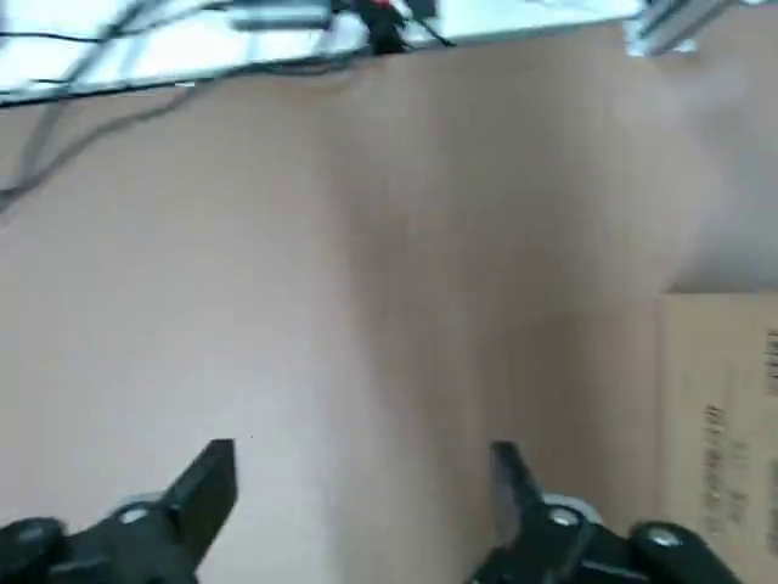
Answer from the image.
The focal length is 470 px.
[request] Where's the box at pixel column 720, row 352 relative to the claw, left or right?
[reply] Right
[request] What is the depth gap between the gripper fingertips and the box at pixel column 720, row 352, along the approach direction only?
[reply] 299 mm
